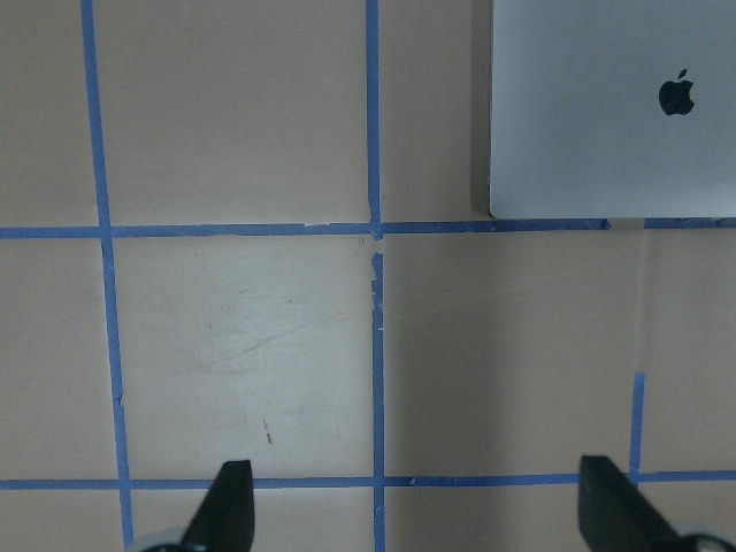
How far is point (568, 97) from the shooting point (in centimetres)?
44.1

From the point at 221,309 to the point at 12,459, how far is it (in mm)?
250

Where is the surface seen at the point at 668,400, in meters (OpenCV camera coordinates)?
(0.273, 0.113, 0.489)

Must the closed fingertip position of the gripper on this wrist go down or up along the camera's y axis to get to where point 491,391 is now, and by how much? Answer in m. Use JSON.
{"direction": "down", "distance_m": 0.046}

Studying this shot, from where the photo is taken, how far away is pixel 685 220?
46.5 cm

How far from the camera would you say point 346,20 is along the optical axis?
1.453ft

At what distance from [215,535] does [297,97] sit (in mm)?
399

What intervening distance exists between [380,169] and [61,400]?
361 mm

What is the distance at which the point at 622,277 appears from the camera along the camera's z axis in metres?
0.472

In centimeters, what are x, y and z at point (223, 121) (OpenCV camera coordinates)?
(-12.6, -13.4, 45.5)

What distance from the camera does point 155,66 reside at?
449 millimetres

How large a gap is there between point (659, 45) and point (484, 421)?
0.354 meters

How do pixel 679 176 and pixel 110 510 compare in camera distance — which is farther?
pixel 110 510

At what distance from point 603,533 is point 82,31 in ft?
1.673

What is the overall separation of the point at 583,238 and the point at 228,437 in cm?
36.9

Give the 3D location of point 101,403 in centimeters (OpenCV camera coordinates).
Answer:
(-24.8, 11.5, 49.2)

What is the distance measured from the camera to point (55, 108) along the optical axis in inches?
17.86

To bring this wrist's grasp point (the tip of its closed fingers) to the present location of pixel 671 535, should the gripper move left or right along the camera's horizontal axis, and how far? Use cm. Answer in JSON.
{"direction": "right", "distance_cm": 4.9}

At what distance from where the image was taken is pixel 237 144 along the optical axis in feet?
1.502

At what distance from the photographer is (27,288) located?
0.477 m

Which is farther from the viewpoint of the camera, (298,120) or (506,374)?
(506,374)

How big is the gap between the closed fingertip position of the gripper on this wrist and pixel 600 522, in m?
0.053

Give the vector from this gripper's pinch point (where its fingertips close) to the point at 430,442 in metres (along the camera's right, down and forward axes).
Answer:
(0.043, 0.095, 0.335)

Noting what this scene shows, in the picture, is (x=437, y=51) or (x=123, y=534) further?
(x=123, y=534)

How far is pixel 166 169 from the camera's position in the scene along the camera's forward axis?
461 millimetres
